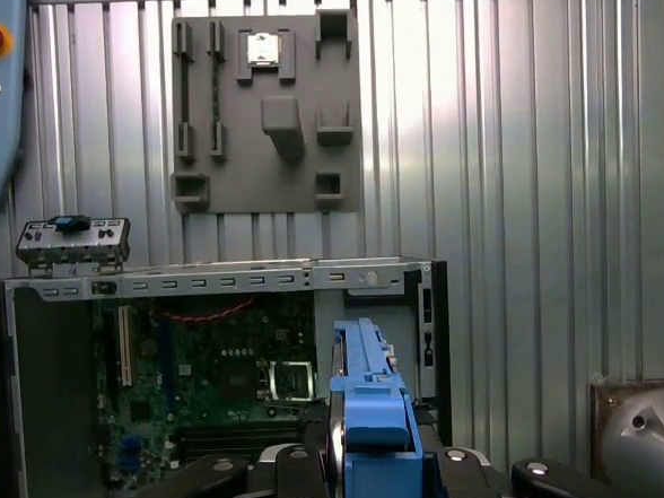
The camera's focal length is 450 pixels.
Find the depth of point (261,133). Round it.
20 in.

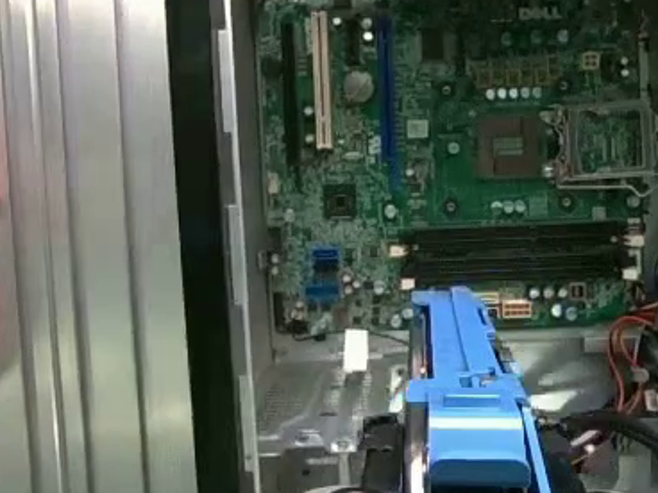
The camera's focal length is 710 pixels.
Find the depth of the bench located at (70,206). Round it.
20 in.

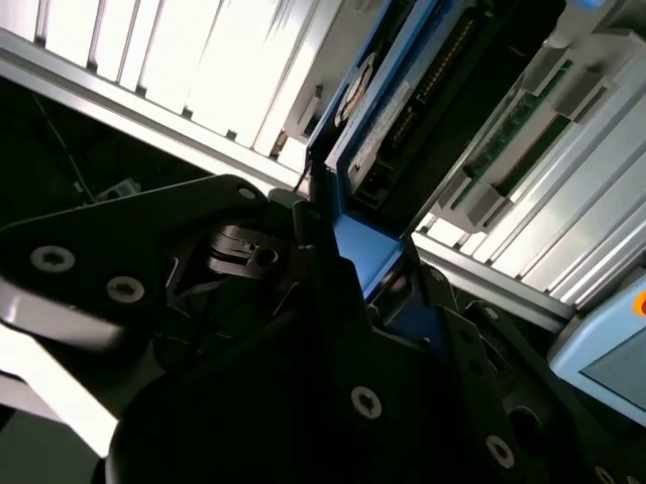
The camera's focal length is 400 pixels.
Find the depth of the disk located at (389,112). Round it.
5 in.

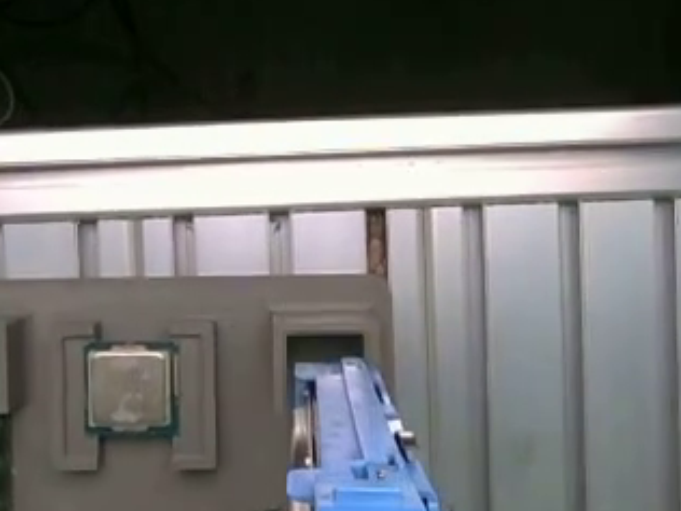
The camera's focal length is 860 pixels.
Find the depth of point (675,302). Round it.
14 in.

